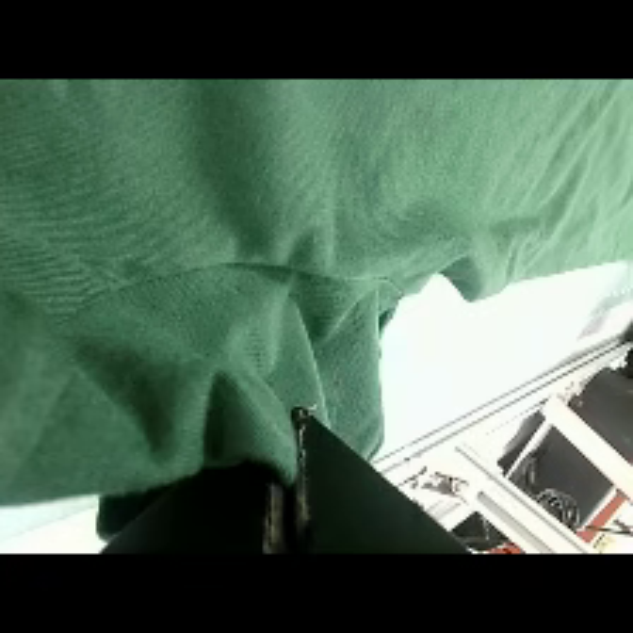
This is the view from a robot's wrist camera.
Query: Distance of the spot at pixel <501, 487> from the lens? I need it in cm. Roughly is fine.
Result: 35 cm
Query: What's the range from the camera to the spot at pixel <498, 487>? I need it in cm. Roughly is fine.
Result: 35 cm
